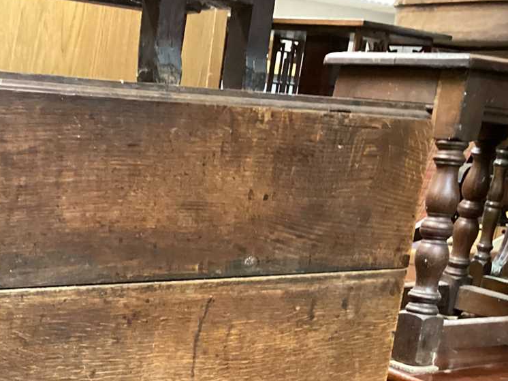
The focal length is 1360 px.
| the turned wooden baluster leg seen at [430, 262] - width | 0.05 meters |
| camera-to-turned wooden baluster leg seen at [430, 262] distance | 2.13 meters |
